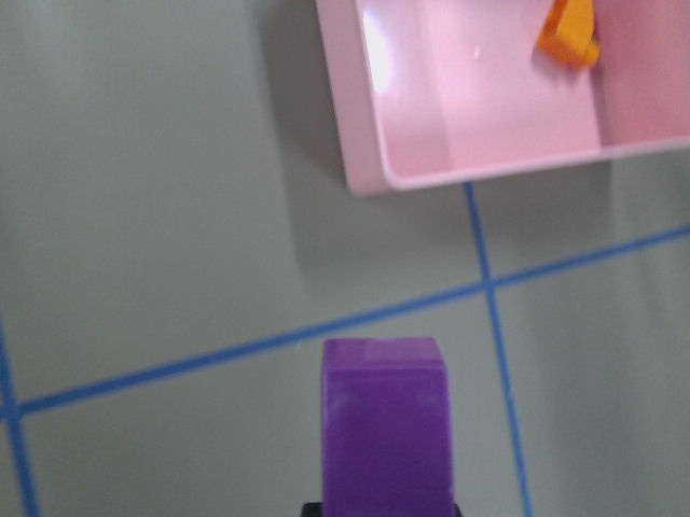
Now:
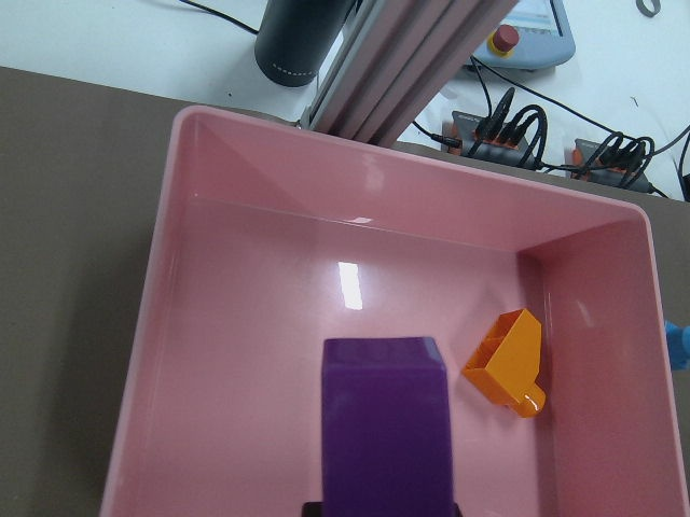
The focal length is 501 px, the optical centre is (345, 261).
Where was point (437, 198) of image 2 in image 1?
out of view
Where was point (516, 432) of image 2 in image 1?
[578, 86]
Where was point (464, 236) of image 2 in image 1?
out of view
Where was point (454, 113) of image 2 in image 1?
out of view
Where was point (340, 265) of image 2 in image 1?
out of view
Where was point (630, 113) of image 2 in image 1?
out of view
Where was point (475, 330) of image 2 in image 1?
[539, 13]
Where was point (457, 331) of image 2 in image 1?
[526, 16]
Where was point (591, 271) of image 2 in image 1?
out of view
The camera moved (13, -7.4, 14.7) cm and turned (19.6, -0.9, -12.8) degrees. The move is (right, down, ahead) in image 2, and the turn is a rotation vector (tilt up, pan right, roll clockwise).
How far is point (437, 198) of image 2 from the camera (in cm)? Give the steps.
Same point in image 1: out of view, so can't triangulate
Depth by eye ≈ 34.9 cm
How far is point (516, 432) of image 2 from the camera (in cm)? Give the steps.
Same point in image 1: (578, 86)
Lens distortion: small
With the camera's turn undone = (578, 86) rotated by (-19.6, 0.9, 12.8) degrees = (591, 316)
Shift in y = 316 − 432 = -116 px
Pixels from centre = 316 − 261 = 55 px
Depth = (focal length × move down − pixels from centre × move ahead) / shift = (501 × (-7.4) − 55 × 14.7) / (-116) = (-3707.4 − 808.5) / (-116) = -4515.9 / (-116) = 38.9 cm
